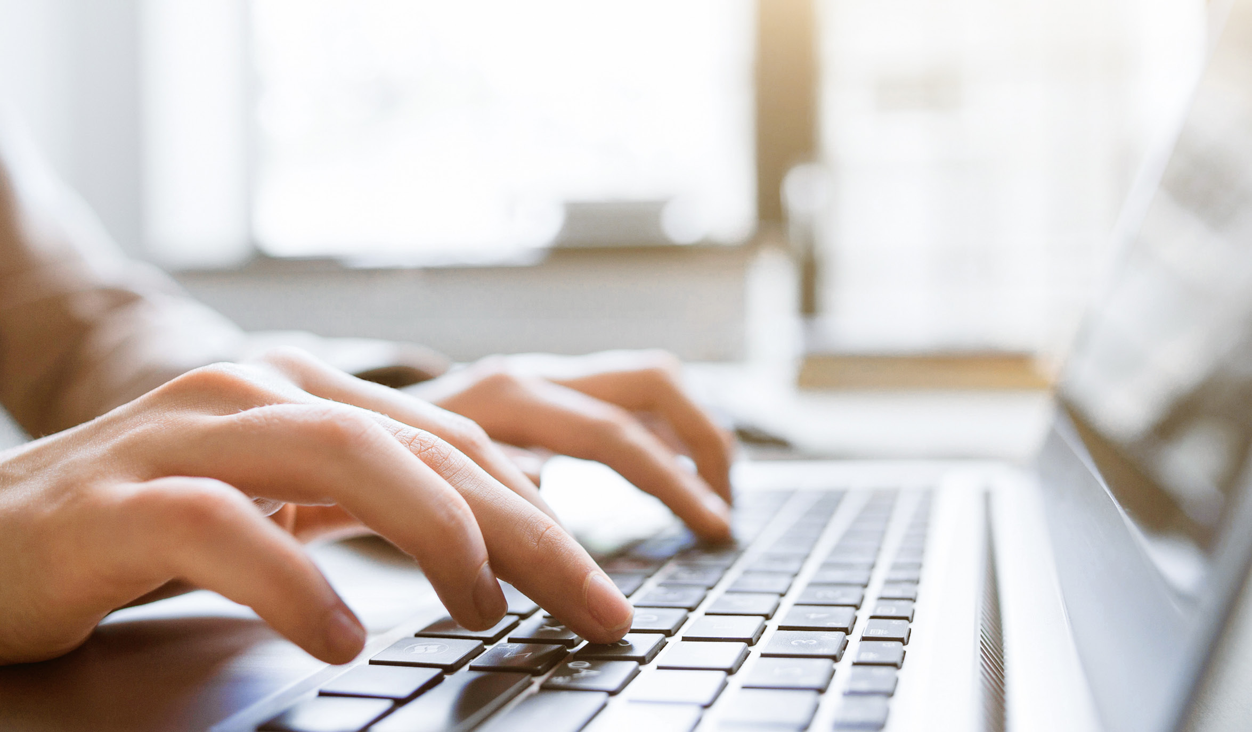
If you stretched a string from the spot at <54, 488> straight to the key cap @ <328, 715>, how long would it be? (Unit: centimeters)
7.3 centimeters
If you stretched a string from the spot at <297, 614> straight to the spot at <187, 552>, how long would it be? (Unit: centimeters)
2.2 centimeters
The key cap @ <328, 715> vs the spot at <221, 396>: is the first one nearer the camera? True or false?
true
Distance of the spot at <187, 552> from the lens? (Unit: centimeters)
21.5 centimeters
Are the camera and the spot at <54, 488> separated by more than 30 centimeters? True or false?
false
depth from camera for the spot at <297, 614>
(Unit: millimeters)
211 millimeters
